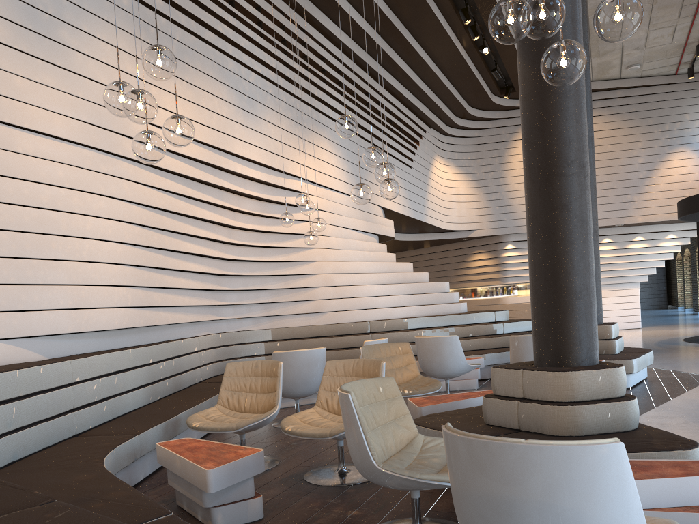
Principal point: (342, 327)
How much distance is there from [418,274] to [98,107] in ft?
19.5

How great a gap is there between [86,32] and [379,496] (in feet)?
13.7

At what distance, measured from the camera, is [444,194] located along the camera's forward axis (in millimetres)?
14976

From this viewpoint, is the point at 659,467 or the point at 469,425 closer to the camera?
the point at 659,467

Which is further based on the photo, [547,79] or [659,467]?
[659,467]

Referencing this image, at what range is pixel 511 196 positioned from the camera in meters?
15.3

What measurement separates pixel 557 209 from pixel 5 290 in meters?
3.53

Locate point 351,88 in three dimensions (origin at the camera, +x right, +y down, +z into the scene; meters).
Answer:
(0.14, -3.91, 9.85)

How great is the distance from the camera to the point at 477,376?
24.8 feet

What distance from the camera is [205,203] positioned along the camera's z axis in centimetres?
639

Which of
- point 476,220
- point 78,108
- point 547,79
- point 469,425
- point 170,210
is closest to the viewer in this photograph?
point 547,79

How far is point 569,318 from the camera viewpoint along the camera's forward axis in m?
3.49

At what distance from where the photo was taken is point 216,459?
10.7 ft

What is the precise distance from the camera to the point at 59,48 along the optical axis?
447cm

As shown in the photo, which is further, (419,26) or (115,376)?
(419,26)

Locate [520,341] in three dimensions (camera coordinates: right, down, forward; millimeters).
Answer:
(1707, 138, 5771)

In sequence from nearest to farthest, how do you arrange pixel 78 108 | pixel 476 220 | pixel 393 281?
pixel 78 108 < pixel 393 281 < pixel 476 220

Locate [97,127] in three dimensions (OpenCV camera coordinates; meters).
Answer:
(-1.94, -1.58, 4.77)

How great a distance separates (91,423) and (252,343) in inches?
150

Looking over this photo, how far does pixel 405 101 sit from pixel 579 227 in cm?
966

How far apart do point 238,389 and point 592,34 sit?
36.1ft

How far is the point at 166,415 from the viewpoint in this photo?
483 cm

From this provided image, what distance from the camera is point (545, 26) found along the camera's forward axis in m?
2.26
